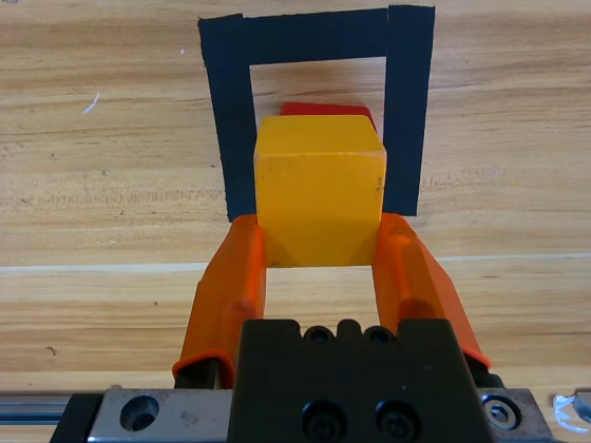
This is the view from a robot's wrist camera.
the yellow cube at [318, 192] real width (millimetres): 39
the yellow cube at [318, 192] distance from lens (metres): 0.13
